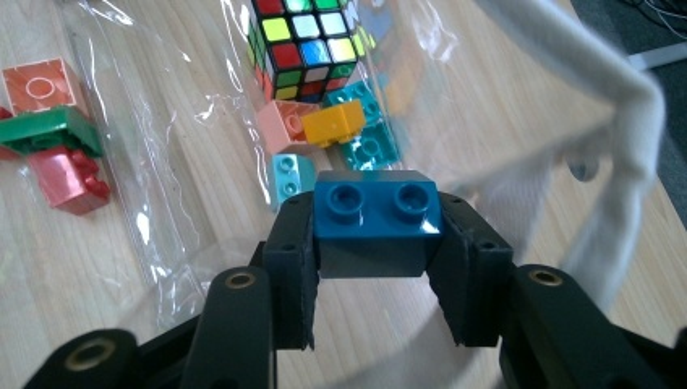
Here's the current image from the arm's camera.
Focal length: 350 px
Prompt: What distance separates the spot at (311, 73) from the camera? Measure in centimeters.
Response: The camera is separated from the spot at (311, 73) by 22.2 cm.

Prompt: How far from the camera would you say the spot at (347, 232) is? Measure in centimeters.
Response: Seen from the camera, the spot at (347, 232) lies at a depth of 8.2 cm.

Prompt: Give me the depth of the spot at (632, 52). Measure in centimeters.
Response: In camera coordinates, the spot at (632, 52) has a depth of 139.5 cm.

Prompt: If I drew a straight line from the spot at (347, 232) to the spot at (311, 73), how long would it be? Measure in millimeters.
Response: The spot at (347, 232) and the spot at (311, 73) are 166 mm apart.

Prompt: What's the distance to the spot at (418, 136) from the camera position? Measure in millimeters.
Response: Seen from the camera, the spot at (418, 136) lies at a depth of 290 mm.

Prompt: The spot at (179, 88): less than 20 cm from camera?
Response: Nope

